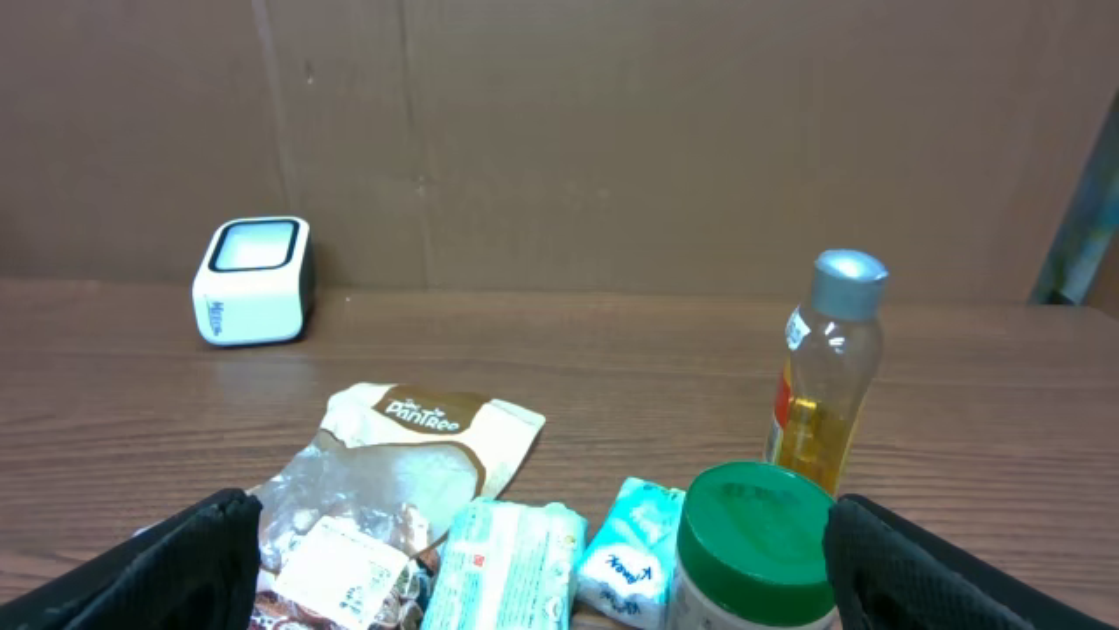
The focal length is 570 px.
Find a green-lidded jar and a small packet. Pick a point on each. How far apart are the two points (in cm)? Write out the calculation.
Green-lidded jar: pixel (752, 585), depth ≈ 20.2 cm
Small packet: pixel (514, 543), depth ≈ 28.1 cm
Offset in the image plane ≈ 9.2 cm
Depth offset = 28.1 − 20.2 = 7.9 cm
Distance = √(offset in the image plane² + depth offset²) = √(9.2² + 7.9²) = 12.1 cm
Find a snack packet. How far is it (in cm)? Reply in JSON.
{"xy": [417, 448], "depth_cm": 35.8}
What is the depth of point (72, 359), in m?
0.499
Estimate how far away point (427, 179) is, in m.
0.595
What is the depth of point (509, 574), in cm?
26.6
